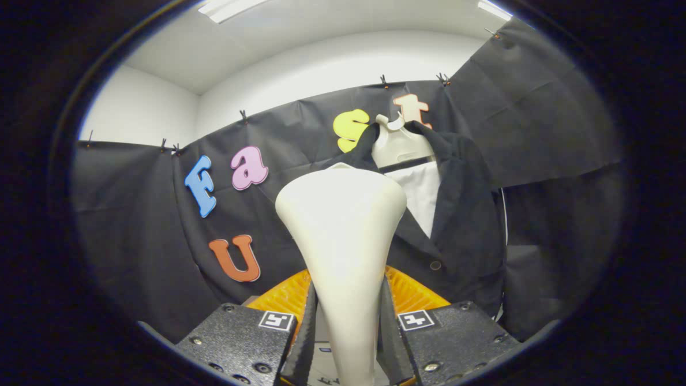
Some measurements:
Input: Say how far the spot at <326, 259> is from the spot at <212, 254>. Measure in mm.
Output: ~1061 mm
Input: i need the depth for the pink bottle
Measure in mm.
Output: This photo doesn't show any pink bottle.
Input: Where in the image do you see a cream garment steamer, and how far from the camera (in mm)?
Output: <343, 228>, 108 mm
